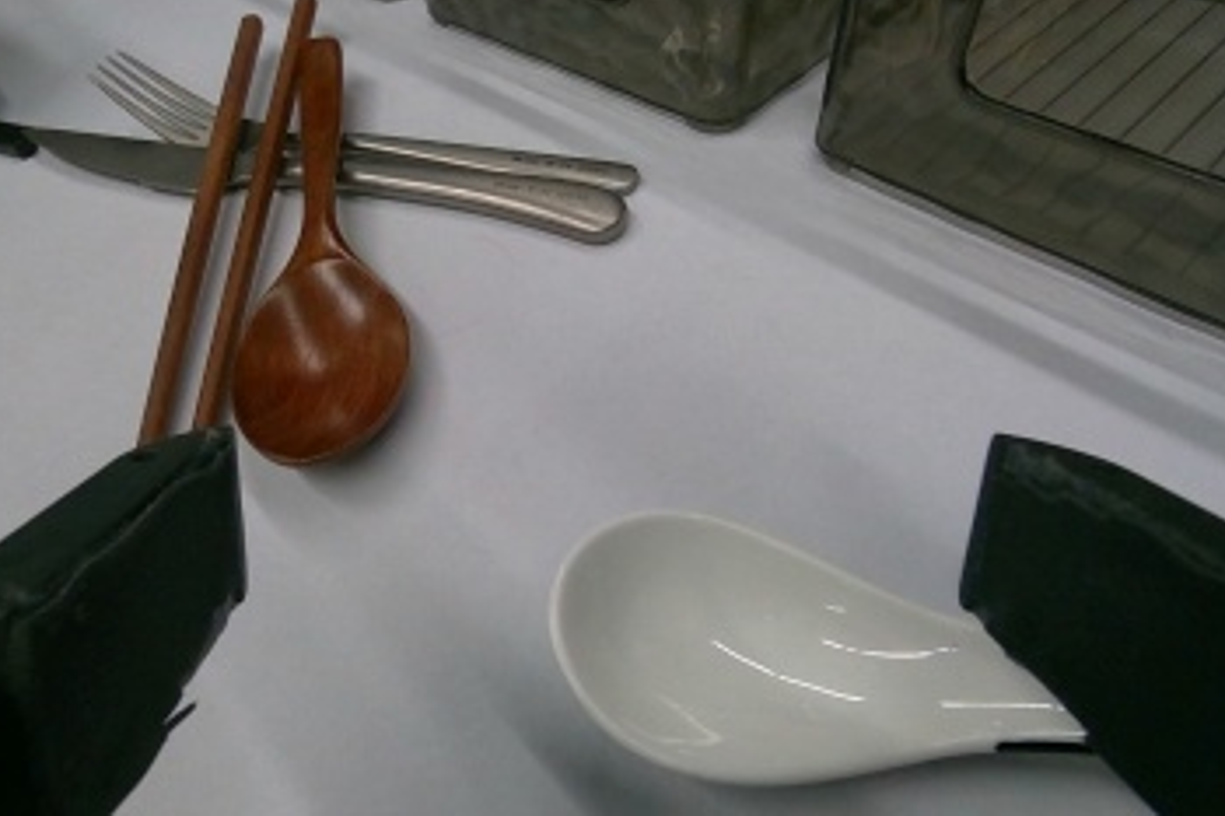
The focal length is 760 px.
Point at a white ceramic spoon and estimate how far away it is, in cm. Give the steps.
Pixel: (764, 667)
Opposite edges: (553, 585), (972, 754)
Size in the image = sqrt((972 - 553)**2 + (754 - 585)**2) = 452 px
Real size ~ 6.7 cm
Distance = focal length * real size / size in the image = 760 * 6.7 / 452 = 11.3 cm
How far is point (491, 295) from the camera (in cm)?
19.6
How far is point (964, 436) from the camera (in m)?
0.151
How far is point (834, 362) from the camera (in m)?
0.167
